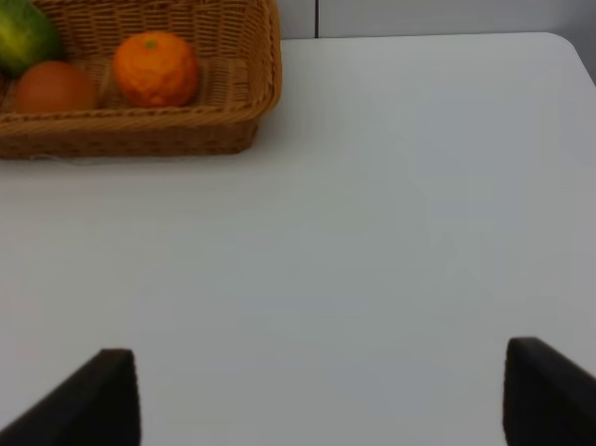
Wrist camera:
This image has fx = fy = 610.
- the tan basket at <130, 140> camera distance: 52.2cm
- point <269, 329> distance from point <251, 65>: 28.9cm
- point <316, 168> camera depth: 54.1cm
